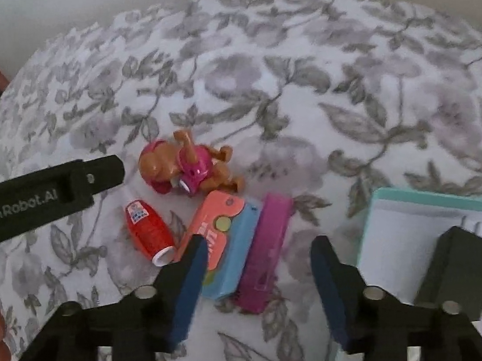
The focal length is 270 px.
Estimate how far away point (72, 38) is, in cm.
46.5
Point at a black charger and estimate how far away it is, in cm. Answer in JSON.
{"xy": [457, 269], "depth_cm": 11.6}
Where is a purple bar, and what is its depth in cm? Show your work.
Position in the image: (265, 252)
Opposite edges: (249, 249), (279, 259)
Apparent span = √((279 - 249)² + (259 - 249)²) = 32 px
Physical span ≈ 2.0 cm
Distance = focal length × physical span / apparent span = 270 × 2.0 / 32 = 16.9 cm
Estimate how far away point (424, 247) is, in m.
0.150
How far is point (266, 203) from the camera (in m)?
0.184
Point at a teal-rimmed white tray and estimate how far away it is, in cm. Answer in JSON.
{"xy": [472, 208], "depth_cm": 13.5}
